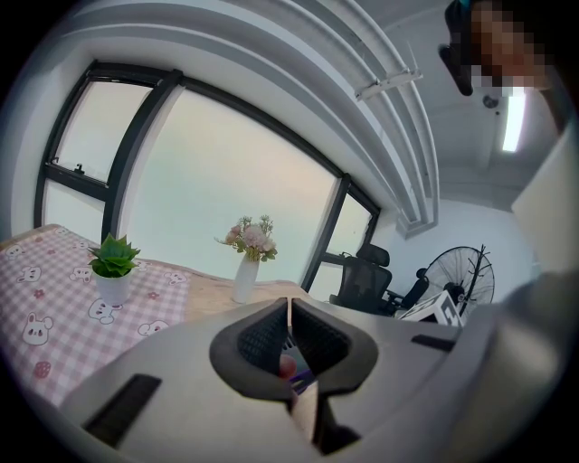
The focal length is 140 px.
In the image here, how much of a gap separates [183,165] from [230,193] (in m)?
0.38

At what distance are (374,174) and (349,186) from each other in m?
0.30

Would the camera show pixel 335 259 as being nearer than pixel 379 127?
No

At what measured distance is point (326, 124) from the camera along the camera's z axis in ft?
2.51

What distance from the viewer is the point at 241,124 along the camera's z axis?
819 millimetres

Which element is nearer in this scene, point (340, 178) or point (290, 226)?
point (290, 226)

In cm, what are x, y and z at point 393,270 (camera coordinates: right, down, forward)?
(199.3, 75.0, 218.6)

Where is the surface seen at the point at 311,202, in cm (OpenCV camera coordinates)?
(21.7, -28.4, 127.4)

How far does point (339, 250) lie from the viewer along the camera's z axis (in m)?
1.61

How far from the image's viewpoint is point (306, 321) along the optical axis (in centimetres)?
8.4

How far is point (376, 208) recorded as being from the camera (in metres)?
1.76

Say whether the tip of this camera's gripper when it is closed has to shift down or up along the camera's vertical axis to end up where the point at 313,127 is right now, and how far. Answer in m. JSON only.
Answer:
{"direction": "up", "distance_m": 0.814}

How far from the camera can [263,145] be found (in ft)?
3.09

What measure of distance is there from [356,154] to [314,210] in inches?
24.82

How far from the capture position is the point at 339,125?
0.82 m

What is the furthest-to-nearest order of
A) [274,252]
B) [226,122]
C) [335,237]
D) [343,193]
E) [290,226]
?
1. [335,237]
2. [343,193]
3. [290,226]
4. [226,122]
5. [274,252]

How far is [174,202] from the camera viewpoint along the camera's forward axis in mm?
730

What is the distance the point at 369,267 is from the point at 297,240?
0.77 meters

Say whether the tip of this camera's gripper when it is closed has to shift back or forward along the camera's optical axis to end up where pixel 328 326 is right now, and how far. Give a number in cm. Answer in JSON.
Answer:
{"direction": "back", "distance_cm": 4.5}

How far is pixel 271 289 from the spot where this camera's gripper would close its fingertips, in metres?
0.61

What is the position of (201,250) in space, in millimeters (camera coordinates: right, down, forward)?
(-630, 132, 879)

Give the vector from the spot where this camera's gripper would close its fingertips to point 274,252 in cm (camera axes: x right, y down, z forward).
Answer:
(-5.6, 1.8, 34.5)

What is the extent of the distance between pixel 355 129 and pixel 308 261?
1.30 metres

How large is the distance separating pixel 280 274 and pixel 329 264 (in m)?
0.64

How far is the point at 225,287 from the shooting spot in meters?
0.53

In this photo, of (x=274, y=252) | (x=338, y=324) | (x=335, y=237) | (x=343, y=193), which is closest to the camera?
(x=338, y=324)
